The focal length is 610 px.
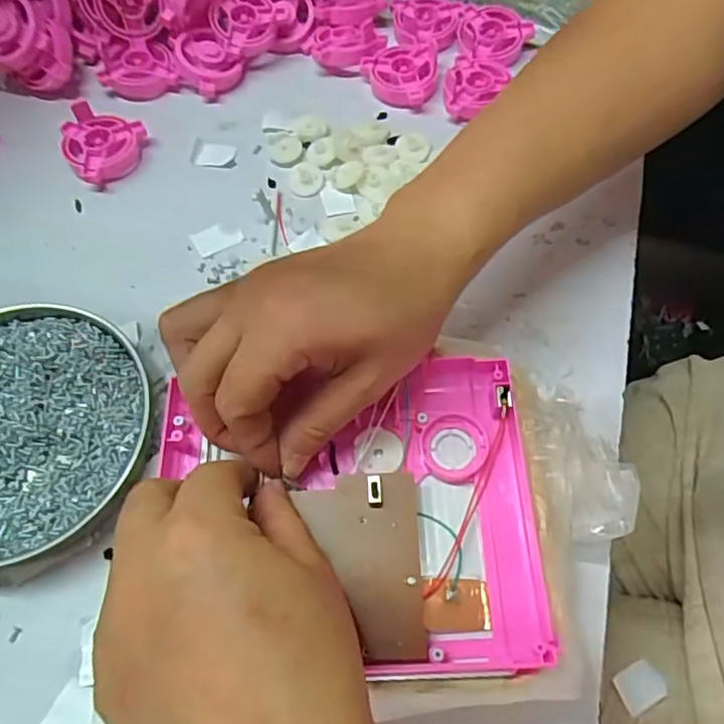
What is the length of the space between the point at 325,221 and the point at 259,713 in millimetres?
290

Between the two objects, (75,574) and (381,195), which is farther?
(381,195)

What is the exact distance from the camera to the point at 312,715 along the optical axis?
166mm

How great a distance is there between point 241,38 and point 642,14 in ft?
0.912

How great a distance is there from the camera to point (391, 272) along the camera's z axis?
0.794 ft

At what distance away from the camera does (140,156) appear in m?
0.413

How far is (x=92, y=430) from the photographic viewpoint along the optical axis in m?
0.318

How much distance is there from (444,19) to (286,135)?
0.163 meters

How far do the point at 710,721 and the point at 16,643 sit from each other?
13.55 inches

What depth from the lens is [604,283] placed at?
1.201ft

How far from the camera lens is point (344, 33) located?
45.2 centimetres

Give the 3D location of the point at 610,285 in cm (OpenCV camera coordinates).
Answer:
(14.8, -4.6, 36.5)

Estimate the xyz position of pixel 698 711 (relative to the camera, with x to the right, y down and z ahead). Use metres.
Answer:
(0.175, 0.182, 0.318)

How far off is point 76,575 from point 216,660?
15.5cm

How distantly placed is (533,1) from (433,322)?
0.361 metres

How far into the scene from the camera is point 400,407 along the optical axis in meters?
0.292

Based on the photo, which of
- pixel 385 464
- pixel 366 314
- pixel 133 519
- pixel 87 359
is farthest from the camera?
pixel 87 359

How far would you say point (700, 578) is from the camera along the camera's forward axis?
348mm

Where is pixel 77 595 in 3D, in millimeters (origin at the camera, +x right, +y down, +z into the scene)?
(-133, 110, 287)

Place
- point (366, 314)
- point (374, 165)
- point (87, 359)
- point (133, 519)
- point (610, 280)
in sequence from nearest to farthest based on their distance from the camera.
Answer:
point (133, 519), point (366, 314), point (87, 359), point (610, 280), point (374, 165)

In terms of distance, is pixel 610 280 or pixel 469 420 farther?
pixel 610 280

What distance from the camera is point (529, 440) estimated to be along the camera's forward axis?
0.282 m

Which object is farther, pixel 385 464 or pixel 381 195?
pixel 381 195
